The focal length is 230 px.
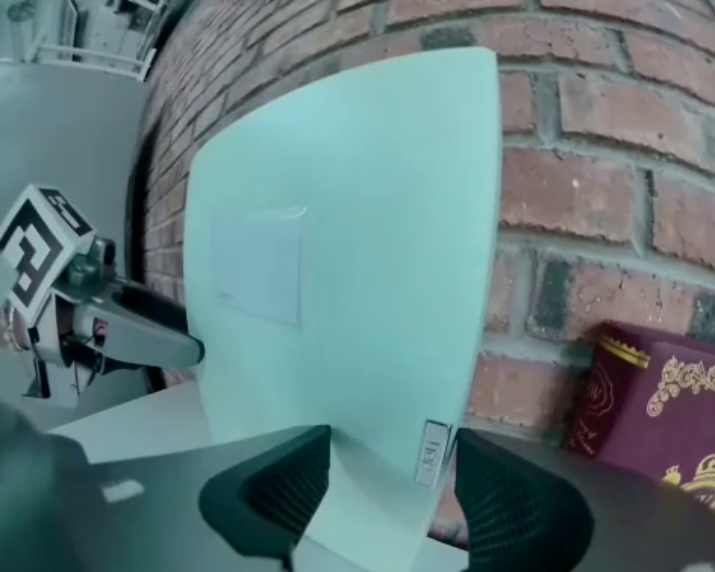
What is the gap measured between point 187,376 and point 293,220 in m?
0.53

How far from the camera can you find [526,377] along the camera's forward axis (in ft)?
0.33

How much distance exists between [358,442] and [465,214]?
10.1 centimetres

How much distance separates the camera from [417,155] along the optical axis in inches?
2.84

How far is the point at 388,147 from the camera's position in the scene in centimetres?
7.8

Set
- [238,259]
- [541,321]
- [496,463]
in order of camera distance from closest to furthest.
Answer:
[496,463] < [541,321] < [238,259]

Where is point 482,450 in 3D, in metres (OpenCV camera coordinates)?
(0.041, 0.055, 0.057)

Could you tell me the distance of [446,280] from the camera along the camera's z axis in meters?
0.07

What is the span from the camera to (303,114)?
10.1 centimetres

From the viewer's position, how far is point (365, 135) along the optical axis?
83mm

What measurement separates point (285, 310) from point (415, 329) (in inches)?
2.48

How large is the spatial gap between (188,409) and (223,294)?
32.4 cm

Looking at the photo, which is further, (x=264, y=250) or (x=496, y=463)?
(x=264, y=250)

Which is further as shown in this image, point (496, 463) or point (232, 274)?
point (232, 274)

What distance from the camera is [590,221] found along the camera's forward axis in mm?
81

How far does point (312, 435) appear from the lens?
79 millimetres

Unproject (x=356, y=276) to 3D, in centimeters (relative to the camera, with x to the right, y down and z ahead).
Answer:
(0.0, -0.4, 8.6)
